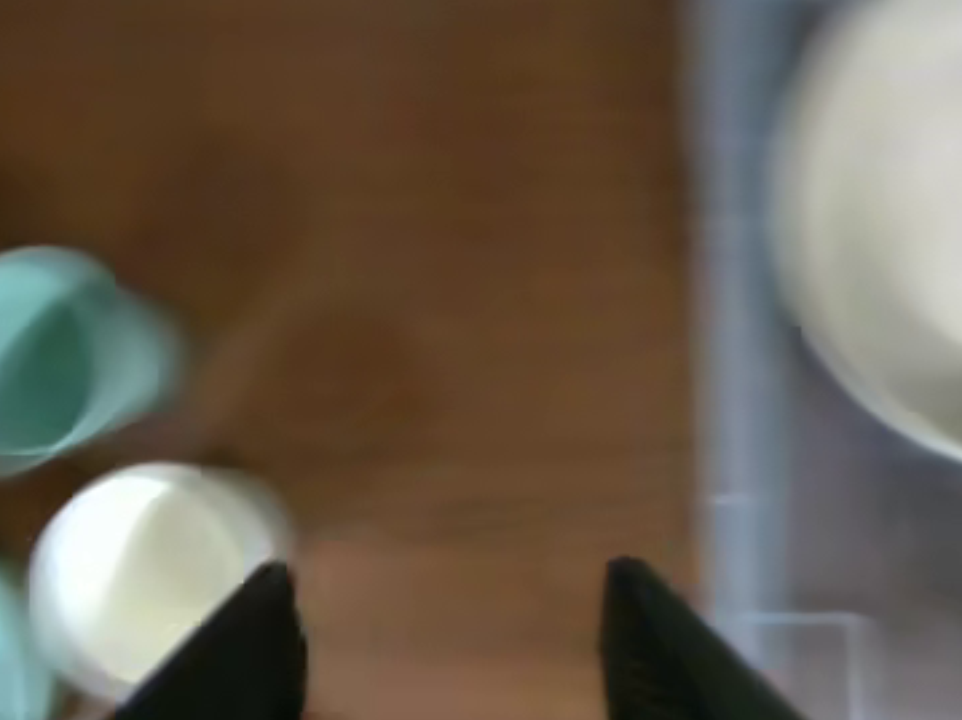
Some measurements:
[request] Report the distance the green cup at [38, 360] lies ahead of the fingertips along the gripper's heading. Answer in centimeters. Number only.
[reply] 26.7
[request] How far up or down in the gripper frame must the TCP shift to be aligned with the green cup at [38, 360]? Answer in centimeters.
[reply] down by 12.6
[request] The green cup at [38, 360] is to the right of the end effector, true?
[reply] no
